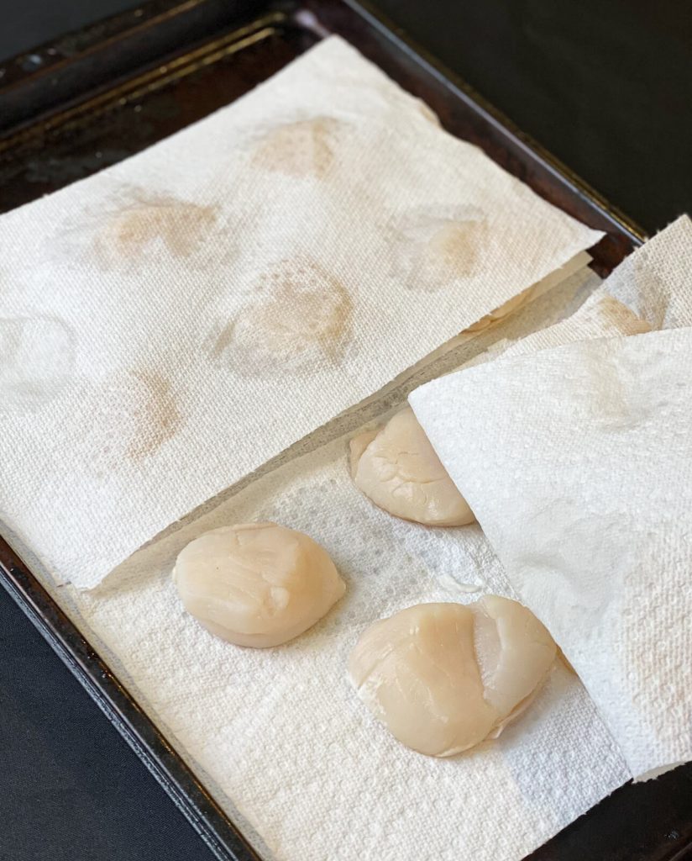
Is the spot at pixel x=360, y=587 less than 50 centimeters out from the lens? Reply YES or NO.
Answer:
YES
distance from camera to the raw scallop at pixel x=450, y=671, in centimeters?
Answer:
39.0 centimeters, roughly.
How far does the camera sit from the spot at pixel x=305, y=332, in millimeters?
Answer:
I'd estimate 437 millimeters.
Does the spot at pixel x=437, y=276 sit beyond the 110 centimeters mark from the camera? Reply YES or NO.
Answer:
NO
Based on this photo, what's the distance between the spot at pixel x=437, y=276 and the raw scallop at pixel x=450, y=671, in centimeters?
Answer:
It comes to 12.0 centimeters.
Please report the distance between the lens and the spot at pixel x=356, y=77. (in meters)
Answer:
Approximately 0.501 meters.
